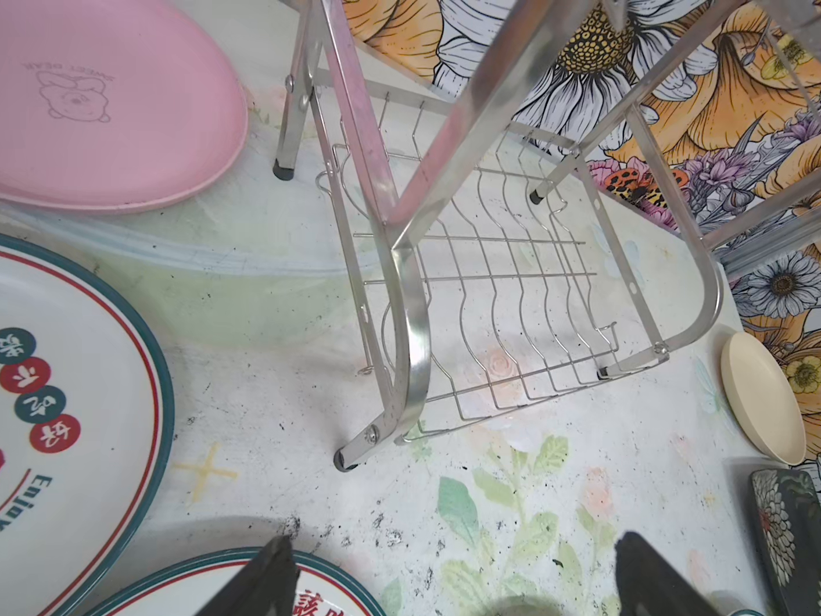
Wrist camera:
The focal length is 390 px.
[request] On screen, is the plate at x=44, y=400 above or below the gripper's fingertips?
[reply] above
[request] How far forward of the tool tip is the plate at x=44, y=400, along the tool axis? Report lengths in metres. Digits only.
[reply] 0.108
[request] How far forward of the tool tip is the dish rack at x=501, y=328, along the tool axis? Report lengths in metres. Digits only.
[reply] 0.296
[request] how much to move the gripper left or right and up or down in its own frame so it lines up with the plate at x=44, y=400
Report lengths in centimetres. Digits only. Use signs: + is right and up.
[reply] -21.2, -3.1
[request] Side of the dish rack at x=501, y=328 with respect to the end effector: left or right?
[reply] right
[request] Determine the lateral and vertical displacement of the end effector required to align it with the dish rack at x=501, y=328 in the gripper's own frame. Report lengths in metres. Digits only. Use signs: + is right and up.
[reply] 0.047, -0.083
